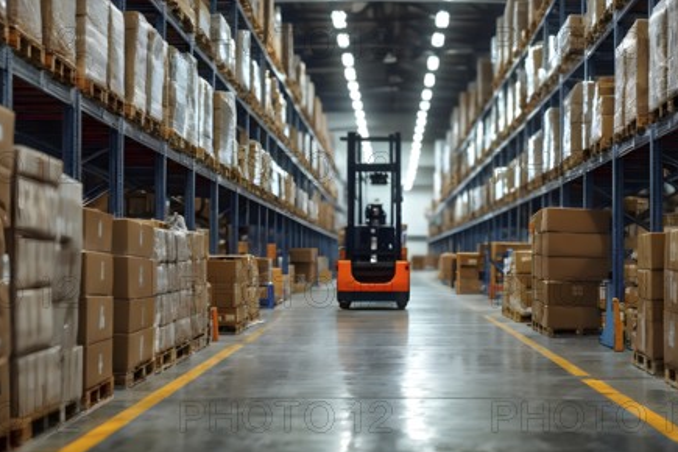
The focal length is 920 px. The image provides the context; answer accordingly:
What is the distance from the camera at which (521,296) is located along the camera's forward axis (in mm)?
14277

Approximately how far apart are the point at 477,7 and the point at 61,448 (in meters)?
22.6

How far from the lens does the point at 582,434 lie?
5.38 meters

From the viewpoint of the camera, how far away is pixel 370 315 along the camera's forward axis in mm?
15501

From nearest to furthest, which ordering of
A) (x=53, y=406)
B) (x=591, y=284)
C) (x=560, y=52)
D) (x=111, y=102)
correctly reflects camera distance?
(x=53, y=406), (x=111, y=102), (x=591, y=284), (x=560, y=52)

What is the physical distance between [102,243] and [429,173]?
46323 mm

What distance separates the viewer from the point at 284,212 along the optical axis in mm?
22035

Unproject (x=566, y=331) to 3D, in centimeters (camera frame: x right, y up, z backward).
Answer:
(290, -134, -1183)

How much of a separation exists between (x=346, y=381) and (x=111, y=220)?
7.59 ft

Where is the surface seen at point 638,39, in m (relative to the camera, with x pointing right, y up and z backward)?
(3.09, 1.93, -9.55)

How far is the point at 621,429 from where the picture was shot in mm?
5518

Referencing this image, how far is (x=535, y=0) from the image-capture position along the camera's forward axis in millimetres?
16867

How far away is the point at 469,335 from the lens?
11765 millimetres

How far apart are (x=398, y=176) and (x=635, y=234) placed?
4284mm

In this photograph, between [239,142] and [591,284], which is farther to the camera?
[239,142]

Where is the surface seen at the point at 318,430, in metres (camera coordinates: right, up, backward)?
(-0.12, -1.19, -5.39)

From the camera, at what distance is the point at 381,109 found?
1566 inches

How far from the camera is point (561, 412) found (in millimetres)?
6119

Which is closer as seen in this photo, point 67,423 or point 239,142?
point 67,423

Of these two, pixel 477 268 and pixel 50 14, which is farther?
pixel 477 268

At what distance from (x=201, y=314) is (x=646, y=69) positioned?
536 centimetres

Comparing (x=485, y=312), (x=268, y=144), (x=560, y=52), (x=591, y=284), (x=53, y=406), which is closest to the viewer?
(x=53, y=406)

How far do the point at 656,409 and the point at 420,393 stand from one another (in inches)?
65.4
